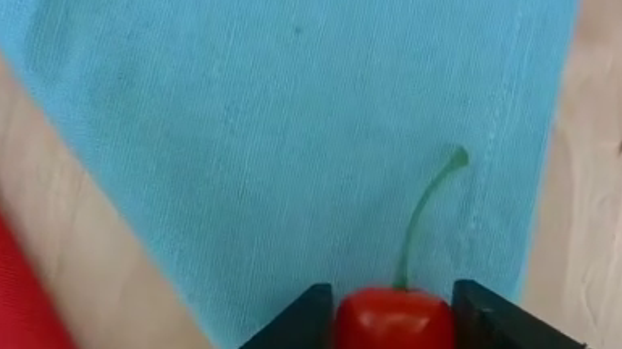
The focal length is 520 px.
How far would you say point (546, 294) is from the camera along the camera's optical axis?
105 millimetres

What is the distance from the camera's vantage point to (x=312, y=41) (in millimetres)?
105

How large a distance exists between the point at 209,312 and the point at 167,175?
27mm

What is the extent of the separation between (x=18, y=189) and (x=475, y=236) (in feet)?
0.292

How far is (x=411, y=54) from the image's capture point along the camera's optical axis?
106 mm

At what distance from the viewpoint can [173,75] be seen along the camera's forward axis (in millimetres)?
101

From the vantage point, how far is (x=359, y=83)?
0.105 meters

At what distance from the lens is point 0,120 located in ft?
0.334

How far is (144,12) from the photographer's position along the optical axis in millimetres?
102

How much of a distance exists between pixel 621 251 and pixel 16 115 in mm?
126

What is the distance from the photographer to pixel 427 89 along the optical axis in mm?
106

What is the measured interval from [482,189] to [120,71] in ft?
0.241

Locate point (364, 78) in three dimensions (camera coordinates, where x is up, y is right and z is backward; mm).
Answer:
(19, 11, -105)

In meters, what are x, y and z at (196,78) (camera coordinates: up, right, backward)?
(0.018, -0.022, -0.102)

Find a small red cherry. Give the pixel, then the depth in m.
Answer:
(393, 348), 0.089 m
